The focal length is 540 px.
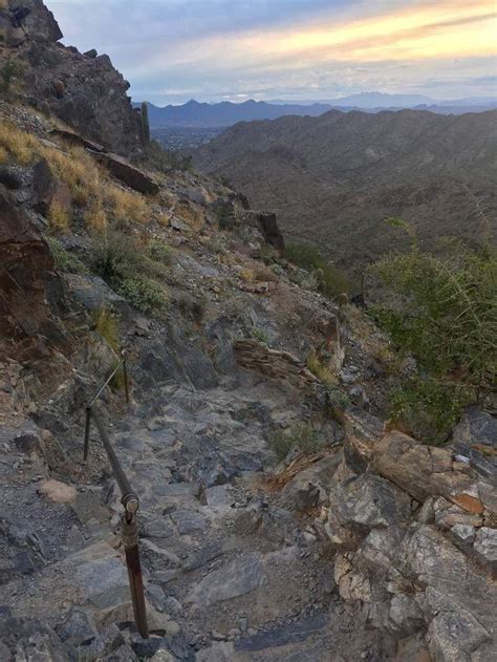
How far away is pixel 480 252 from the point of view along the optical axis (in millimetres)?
7062

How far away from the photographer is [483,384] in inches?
229

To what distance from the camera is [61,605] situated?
3.47m

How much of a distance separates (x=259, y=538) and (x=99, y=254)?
6.24 metres

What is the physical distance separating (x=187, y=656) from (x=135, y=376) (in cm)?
510

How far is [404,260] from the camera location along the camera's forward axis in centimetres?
616

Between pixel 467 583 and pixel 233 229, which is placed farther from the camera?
pixel 233 229

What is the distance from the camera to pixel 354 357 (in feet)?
41.1

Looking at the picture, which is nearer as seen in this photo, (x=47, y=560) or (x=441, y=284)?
(x=47, y=560)

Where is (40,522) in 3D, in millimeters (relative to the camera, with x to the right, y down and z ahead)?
(-1678, 1547, 4375)

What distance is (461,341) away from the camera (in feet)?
17.3

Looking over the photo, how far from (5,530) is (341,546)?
249 centimetres

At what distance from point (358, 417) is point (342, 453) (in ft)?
5.40

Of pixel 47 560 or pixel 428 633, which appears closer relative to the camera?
pixel 428 633

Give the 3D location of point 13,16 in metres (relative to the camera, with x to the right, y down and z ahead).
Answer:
(-11.96, -15.98, 27.56)

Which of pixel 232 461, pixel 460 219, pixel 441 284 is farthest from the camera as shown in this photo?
pixel 460 219

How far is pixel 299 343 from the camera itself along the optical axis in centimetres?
1109

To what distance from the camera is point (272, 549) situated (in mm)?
4453

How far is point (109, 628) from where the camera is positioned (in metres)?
3.07

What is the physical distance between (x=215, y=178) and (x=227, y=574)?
32438 mm

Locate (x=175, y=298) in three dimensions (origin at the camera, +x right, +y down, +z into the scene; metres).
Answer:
(-1.32, -0.59, 9.84)

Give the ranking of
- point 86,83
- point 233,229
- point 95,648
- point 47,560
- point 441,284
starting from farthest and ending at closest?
point 86,83 > point 233,229 > point 441,284 > point 47,560 > point 95,648

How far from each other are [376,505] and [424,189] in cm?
7005
